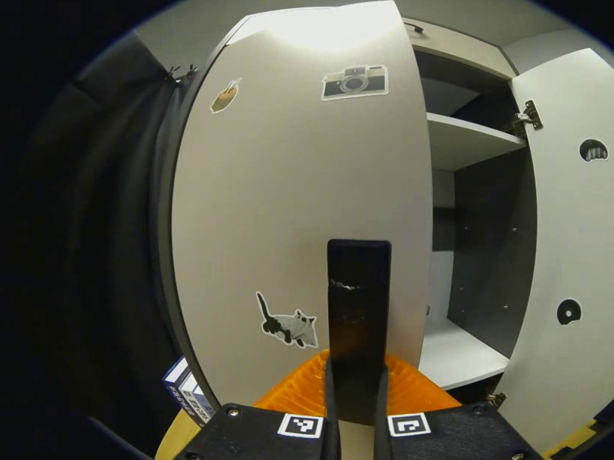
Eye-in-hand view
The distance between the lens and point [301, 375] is 99 millimetres.
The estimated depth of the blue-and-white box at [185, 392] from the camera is 340 millimetres.
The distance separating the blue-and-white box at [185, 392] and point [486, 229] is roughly 728 millimetres.
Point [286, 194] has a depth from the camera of 152 millimetres.
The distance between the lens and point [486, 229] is 353 millimetres.
